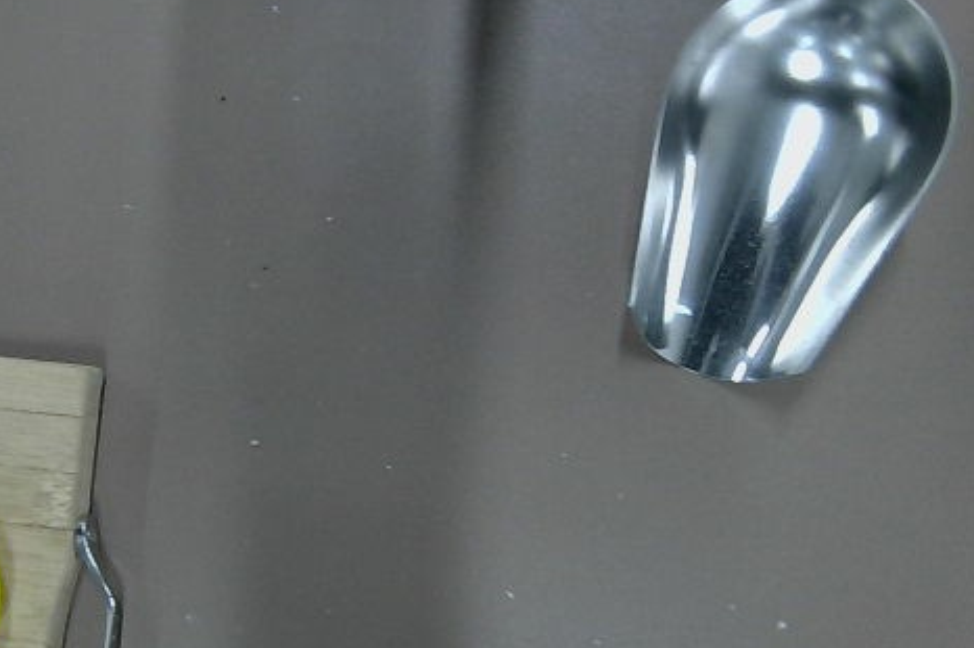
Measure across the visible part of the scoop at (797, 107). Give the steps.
True span ≈ 9.7 cm
Endpoints: (673, 76), (945, 144)
Apparent span = √((945 - 673)² + (144 - 76)²) = 280 px
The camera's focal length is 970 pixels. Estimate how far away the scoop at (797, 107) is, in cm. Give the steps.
Distance = focal length × true span / apparent span = 970 × 9.7 / 280 = 33.6 cm
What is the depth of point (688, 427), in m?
0.375
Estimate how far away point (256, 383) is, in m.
0.393
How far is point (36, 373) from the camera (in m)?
0.386
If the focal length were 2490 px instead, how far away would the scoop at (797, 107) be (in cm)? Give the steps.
Distance = focal length × true span / apparent span = 2490 × 9.7 / 280 = 86.3 cm
